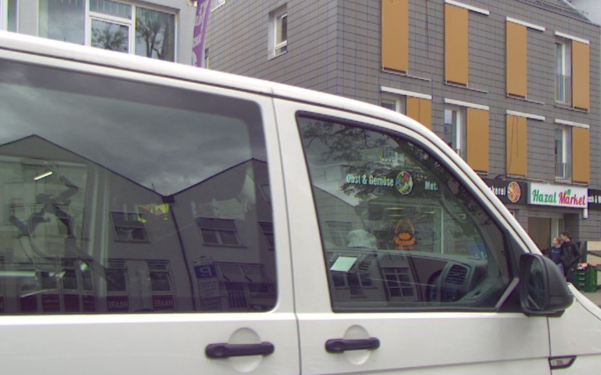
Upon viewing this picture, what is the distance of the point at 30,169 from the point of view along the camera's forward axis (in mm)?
1448

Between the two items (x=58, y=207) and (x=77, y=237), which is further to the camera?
(x=58, y=207)

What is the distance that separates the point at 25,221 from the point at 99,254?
0.81ft

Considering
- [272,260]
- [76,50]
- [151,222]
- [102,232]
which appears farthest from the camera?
[272,260]

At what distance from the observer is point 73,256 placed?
1.50 meters

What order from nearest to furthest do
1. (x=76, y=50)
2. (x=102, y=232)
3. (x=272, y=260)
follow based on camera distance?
(x=76, y=50) < (x=102, y=232) < (x=272, y=260)

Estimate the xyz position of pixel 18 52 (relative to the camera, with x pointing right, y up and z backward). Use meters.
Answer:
(-0.69, 0.32, -1.54)

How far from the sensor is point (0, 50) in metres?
1.34

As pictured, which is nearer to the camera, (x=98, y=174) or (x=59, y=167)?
(x=59, y=167)

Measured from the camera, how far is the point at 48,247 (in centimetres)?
146

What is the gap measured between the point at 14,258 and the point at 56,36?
0.51 metres

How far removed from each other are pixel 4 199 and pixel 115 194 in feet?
0.88

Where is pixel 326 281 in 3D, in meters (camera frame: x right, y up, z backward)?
(0.09, -0.35, -2.45)

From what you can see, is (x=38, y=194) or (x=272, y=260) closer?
(x=38, y=194)

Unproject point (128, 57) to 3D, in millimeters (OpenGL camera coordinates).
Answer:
(-454, 328, -1687)

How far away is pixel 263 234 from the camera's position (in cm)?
182

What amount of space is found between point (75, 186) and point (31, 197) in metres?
0.12

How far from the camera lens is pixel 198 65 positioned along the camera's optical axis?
1.63m

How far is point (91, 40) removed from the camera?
1430 mm

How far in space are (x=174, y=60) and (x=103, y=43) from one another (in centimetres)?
22

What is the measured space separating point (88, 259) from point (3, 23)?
60 cm

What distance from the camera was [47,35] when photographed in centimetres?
146

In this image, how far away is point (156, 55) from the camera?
1.58 metres
